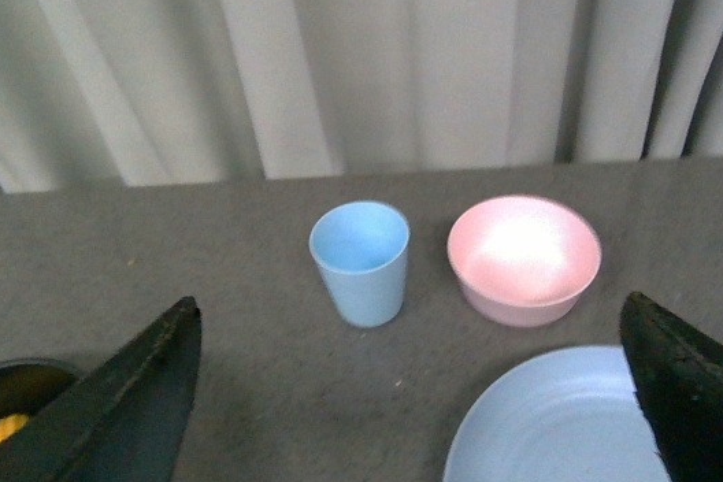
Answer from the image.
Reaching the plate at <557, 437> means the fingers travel 4.6 inches to the right, 9.8 inches down and 5.9 inches forward.
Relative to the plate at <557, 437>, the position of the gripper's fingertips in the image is higher.
